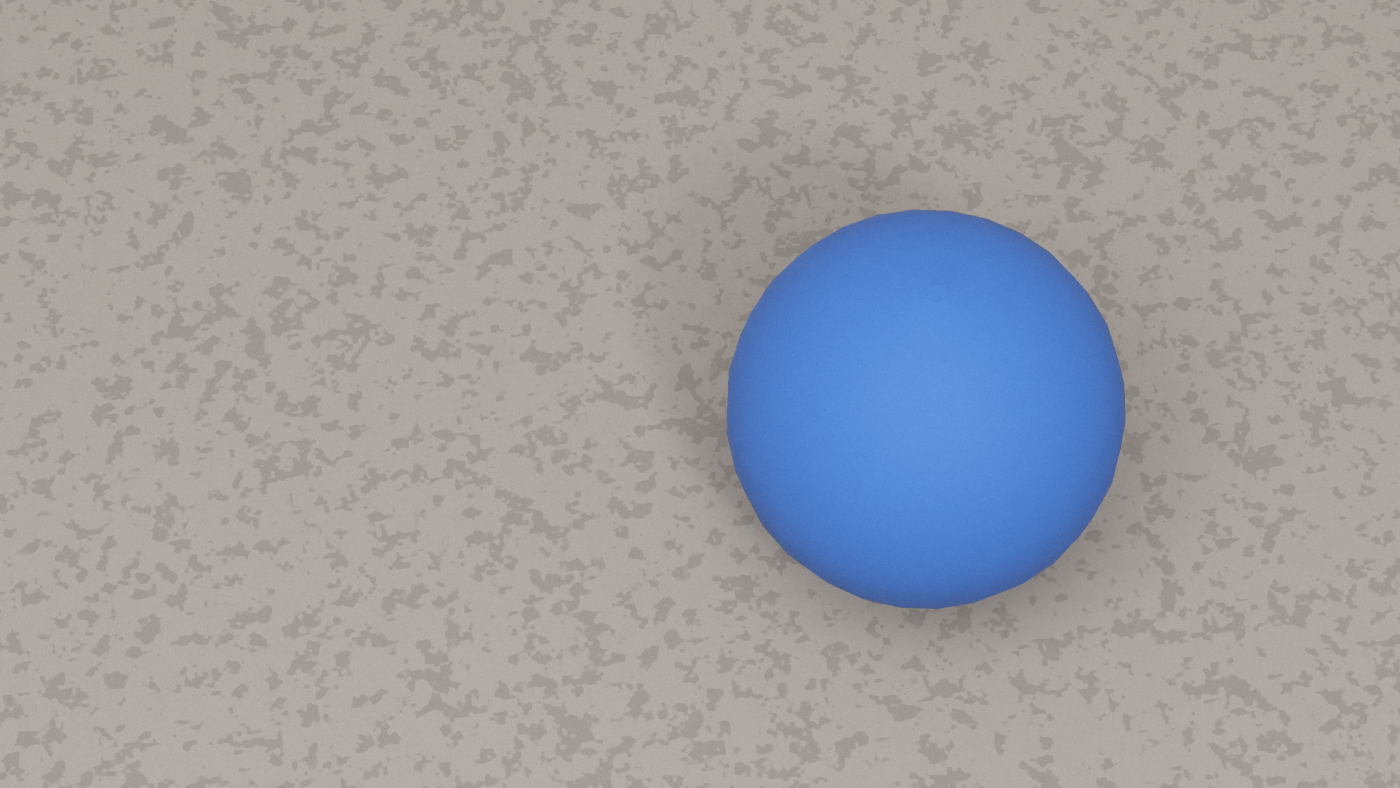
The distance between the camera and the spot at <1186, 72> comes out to 61.4 centimetres.
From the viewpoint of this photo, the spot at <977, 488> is 51.7 centimetres away.
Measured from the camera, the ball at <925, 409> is 51.5 centimetres away.
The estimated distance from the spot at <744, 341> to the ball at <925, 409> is 3.4 centimetres.
